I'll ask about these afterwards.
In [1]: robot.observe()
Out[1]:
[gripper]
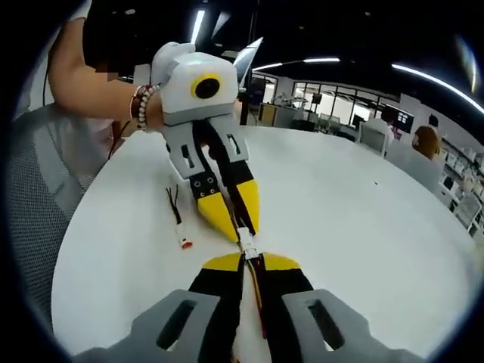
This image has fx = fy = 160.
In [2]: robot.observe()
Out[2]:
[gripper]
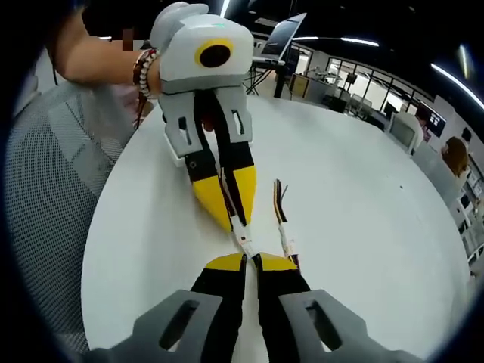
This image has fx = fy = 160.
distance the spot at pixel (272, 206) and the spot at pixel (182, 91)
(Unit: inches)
5.8 inches
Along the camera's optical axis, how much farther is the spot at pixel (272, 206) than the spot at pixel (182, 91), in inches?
2.5 inches
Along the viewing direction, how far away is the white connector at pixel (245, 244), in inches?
5.3 inches
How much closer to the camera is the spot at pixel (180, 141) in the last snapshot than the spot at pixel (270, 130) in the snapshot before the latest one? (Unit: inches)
19.8 inches
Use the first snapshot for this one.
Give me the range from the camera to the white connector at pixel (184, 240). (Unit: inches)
5.0 inches
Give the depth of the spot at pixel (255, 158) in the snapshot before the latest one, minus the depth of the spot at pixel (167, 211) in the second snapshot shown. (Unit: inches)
7.0 inches
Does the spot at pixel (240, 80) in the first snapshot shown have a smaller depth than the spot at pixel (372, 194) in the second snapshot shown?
No
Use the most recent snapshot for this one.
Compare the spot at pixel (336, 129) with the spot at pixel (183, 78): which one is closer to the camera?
The spot at pixel (183, 78)
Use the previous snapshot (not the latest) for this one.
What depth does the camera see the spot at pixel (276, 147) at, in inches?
16.6 inches
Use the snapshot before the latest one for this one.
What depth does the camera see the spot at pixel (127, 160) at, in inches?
9.9 inches
